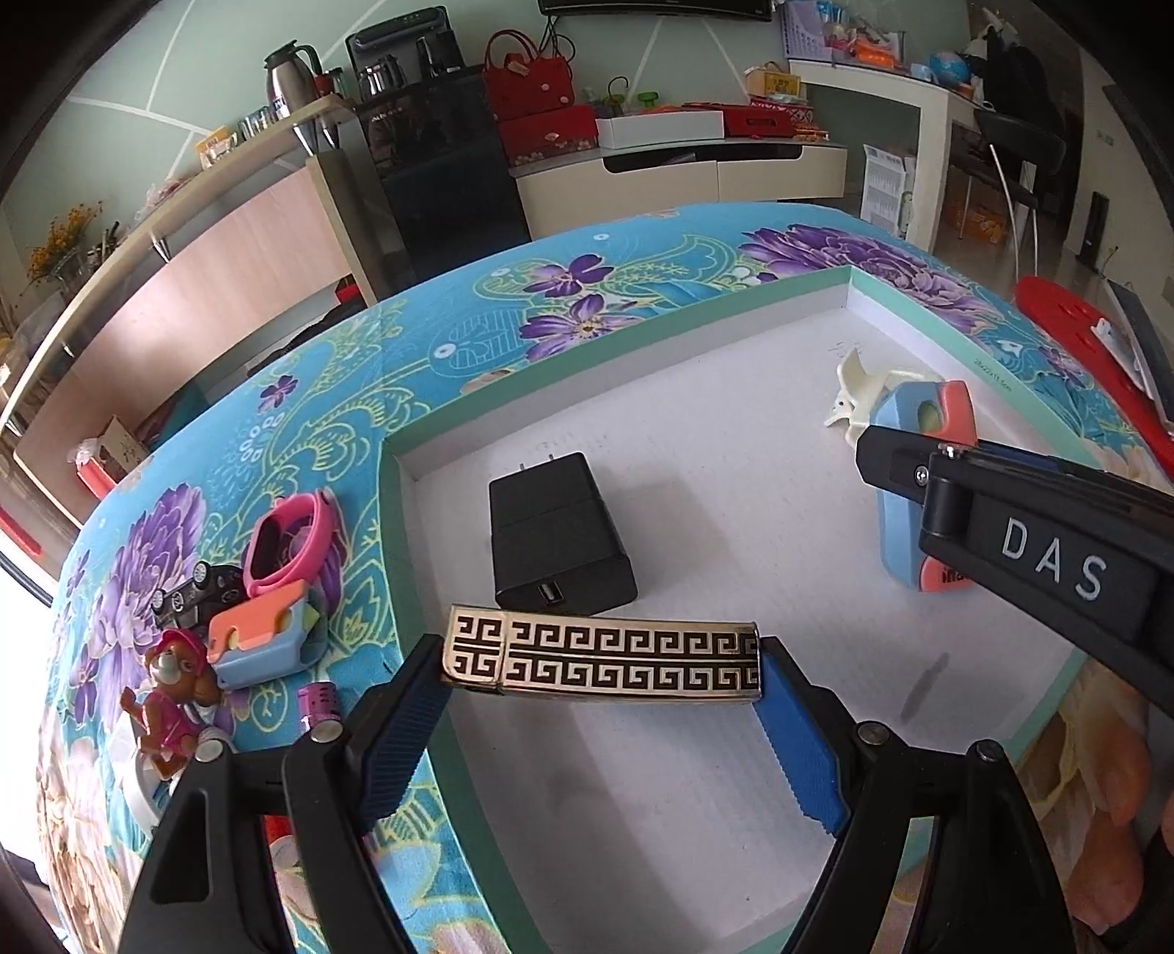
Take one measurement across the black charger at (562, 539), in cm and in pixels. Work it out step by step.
Physical size ≈ 3.9 cm
Endpoints: (493, 561), (612, 524)
Apparent size = √((612 - 493)² + (561 - 524)²) = 125 px
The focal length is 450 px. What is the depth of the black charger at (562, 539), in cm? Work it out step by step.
Depth = focal length × physical size / apparent size = 450 × 3.9 / 125 = 14.0 cm
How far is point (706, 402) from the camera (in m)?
0.20
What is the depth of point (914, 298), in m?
0.24
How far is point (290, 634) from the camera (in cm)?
15.1
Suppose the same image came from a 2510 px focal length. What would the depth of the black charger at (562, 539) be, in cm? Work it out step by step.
Depth = focal length × physical size / apparent size = 2510 × 3.9 / 125 = 78.3 cm
